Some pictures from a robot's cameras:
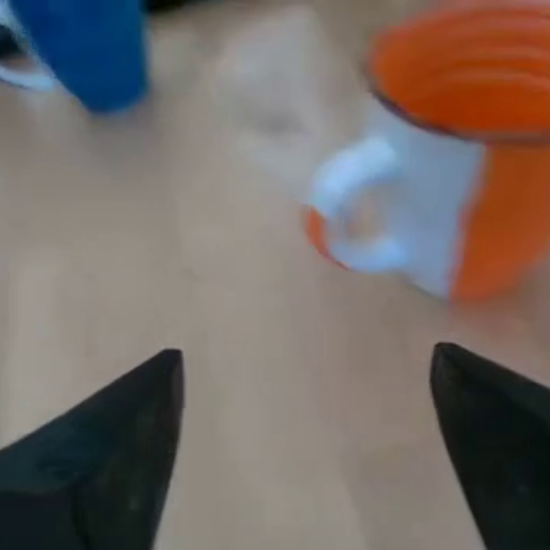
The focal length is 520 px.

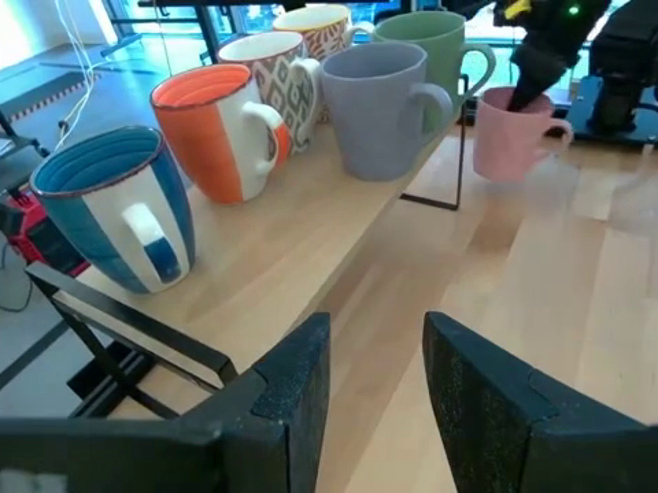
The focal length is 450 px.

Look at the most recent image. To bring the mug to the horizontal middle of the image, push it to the right.
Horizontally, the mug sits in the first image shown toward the right.
